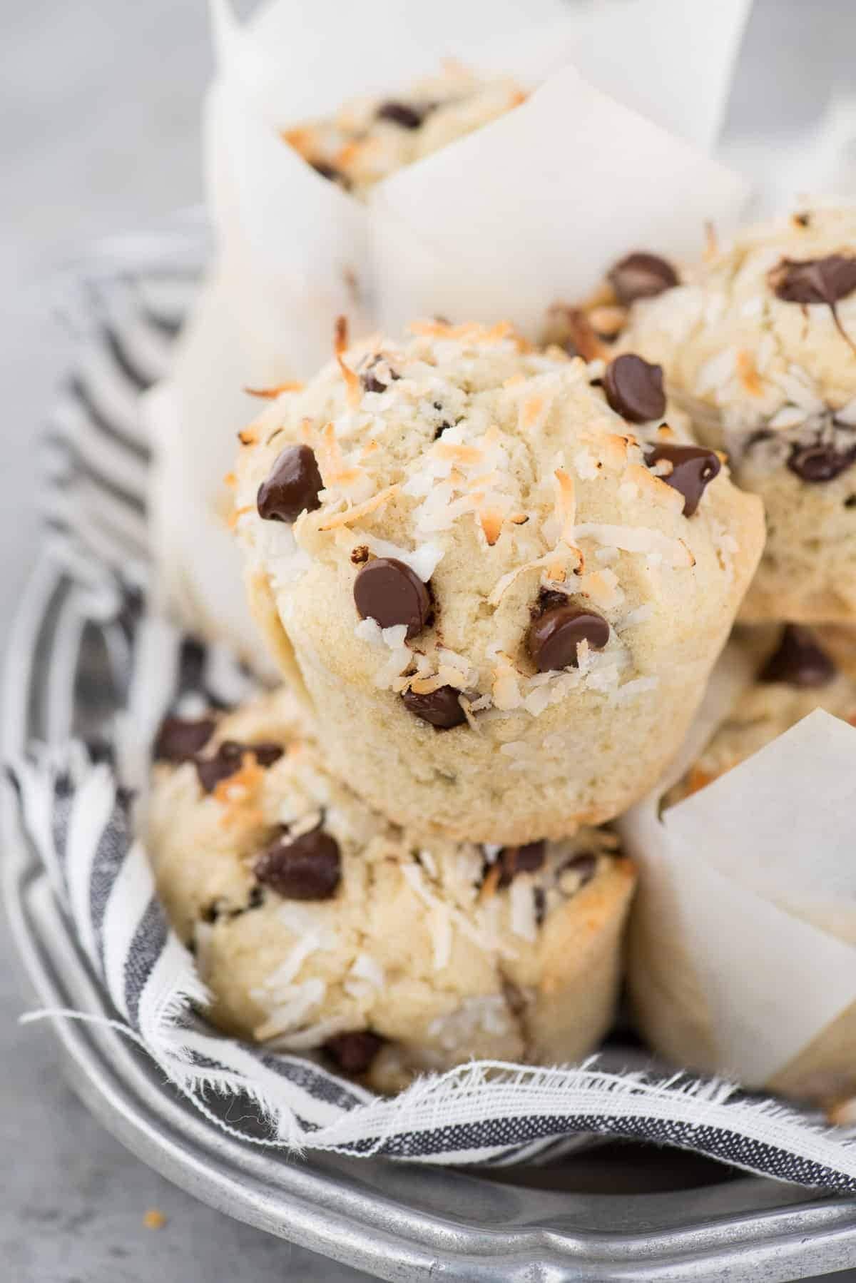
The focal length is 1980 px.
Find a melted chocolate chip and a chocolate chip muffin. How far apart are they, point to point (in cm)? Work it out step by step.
Melted chocolate chip: at (302, 866), depth ~ 27.8 cm
Chocolate chip muffin: at (491, 577), depth ~ 24.8 cm
Offset in the image plane ~ 4.7 cm
Depth offset = 27.8 - 24.8 = 3.0 cm
Total distance = sqrt(offset in the image plane**2 + depth offset**2) = sqrt(4.7**2 + 3.0**2) = 5.6 cm
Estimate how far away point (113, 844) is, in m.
0.290
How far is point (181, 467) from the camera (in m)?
0.362
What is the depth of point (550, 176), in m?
0.299
